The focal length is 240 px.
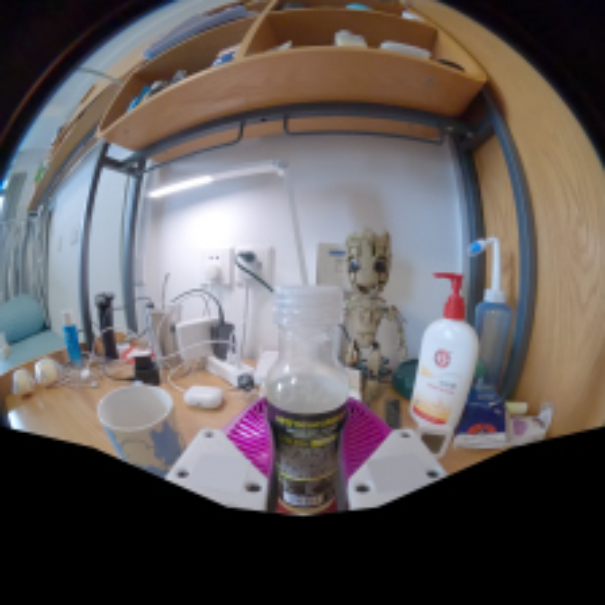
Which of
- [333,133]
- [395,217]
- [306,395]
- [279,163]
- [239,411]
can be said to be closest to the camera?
[306,395]

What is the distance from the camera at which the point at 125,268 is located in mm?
526

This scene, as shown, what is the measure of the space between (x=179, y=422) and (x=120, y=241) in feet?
1.934

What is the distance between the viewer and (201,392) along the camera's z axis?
305mm

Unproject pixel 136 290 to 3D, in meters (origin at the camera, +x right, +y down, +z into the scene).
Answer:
(-0.491, -0.032, 0.562)

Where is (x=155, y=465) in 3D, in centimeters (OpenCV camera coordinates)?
(-12.6, 14.0, 12.8)

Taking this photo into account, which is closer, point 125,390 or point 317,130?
point 125,390

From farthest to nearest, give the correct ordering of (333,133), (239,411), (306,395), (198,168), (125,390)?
(198,168), (333,133), (239,411), (125,390), (306,395)

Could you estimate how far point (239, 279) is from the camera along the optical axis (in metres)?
0.507

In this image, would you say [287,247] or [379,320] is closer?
[379,320]

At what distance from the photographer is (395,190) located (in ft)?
1.421

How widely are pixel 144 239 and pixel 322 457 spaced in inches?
27.50

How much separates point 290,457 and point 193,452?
5.7cm

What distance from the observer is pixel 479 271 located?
1.258 ft

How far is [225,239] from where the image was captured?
1.661 ft

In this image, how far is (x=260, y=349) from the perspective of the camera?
522 millimetres

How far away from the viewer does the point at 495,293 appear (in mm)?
265

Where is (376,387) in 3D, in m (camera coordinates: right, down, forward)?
(0.113, 0.135, 0.338)

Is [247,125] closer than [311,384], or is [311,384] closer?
[311,384]

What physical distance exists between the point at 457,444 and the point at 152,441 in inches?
12.26

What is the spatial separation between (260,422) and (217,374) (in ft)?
1.146

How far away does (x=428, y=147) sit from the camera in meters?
0.401

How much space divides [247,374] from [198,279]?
292 millimetres
